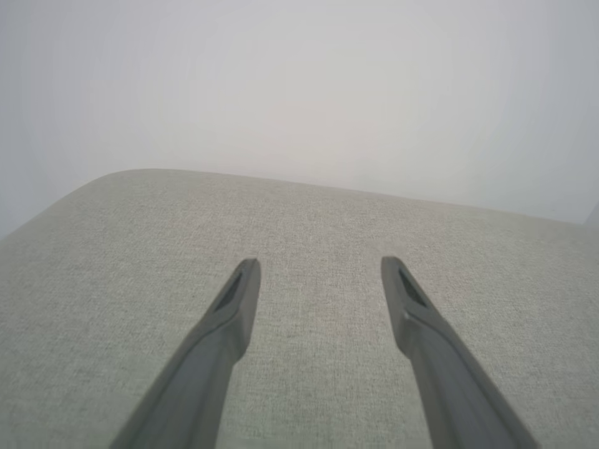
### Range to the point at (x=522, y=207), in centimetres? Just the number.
66.2

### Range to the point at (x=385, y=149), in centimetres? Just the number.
61.8

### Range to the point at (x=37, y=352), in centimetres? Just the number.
21.2

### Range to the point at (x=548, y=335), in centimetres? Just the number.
24.2

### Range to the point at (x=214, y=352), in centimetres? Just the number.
7.4

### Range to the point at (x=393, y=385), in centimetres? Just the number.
20.4

